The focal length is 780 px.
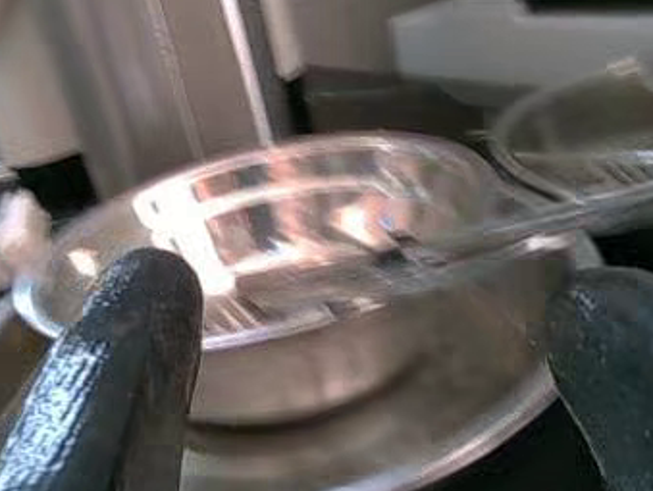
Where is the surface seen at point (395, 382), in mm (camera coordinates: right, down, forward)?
(17, 34, 193)

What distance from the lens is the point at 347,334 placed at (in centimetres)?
17.9

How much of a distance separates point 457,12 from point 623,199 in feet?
1.391

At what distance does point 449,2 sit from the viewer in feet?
1.967

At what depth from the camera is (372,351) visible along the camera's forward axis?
184mm

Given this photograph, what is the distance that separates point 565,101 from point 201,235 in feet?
0.605

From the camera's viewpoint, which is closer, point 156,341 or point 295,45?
point 156,341

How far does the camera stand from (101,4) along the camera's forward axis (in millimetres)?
343

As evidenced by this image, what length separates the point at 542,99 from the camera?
1.131 ft

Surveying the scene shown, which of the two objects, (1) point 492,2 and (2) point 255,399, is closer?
(2) point 255,399

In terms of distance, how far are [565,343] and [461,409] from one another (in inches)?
3.81

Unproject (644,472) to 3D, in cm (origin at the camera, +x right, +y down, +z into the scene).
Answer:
(3.1, 2.2, 7.7)

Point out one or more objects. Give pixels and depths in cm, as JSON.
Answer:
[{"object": "steel bowl", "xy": [305, 249], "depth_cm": 24.8}]

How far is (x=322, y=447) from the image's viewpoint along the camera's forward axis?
0.183 m

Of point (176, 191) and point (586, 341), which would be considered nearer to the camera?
point (586, 341)

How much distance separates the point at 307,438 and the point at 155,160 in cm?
21.8

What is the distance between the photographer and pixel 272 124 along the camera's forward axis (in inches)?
15.25

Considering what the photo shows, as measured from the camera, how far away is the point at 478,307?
0.192 meters
